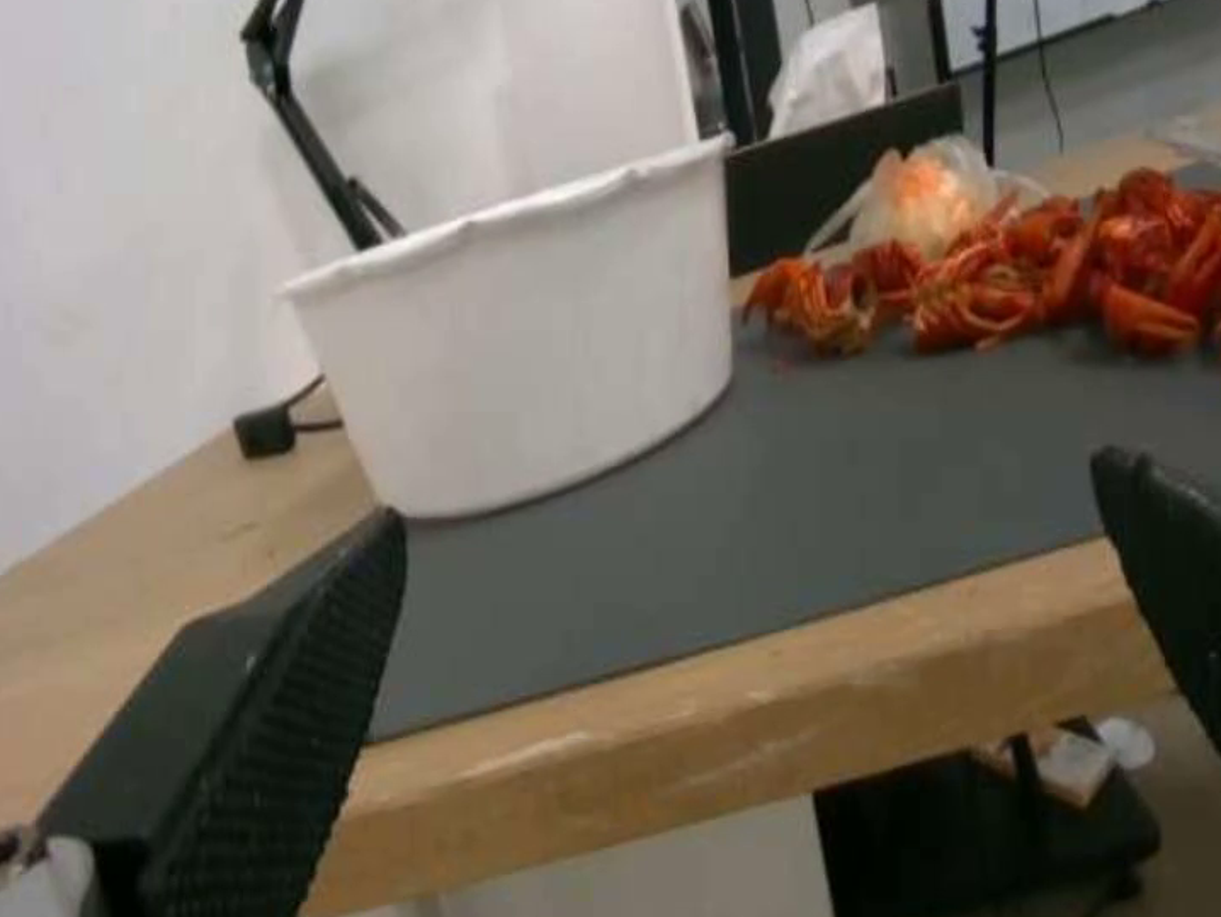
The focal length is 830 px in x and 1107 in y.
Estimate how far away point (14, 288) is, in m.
0.840
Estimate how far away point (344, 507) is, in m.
0.452
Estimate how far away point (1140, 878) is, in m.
1.108
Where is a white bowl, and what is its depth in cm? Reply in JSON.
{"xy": [507, 351], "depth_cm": 33.3}
